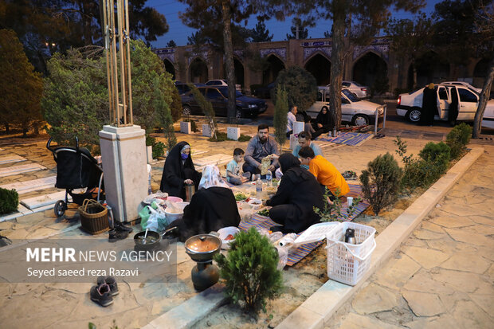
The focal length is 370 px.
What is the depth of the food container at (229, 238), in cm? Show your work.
Endpoints: (227, 227), (227, 249)
Real span ~ 27.5 cm
Span in pixels = 249 - 227 = 22 px
Distance = focal length * real span / span in pixels = 370 * 27.5 / 22 = 462.5 cm
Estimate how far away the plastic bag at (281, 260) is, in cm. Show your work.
Endpoints: (279, 246), (281, 270)
Real span ~ 25.9 cm
Span in pixels = sqrt((281 - 279)**2 + (270 - 246)**2) = 24 px
Distance = focal length * real span / span in pixels = 370 * 25.9 / 24 = 399.3 cm
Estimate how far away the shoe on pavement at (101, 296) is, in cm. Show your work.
Endpoints: (89, 296), (113, 296)
Real span ~ 21.5 cm
Span in pixels = 113 - 89 = 24 px
Distance = focal length * real span / span in pixels = 370 * 21.5 / 24 = 331.5 cm
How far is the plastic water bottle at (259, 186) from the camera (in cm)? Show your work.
Endpoints: (257, 175), (258, 194)
Real span ~ 33.9 cm
Span in pixels = sqrt((258 - 257)**2 + (194 - 175)**2) = 19 px
Distance = focal length * real span / span in pixels = 370 * 33.9 / 19 = 660.2 cm
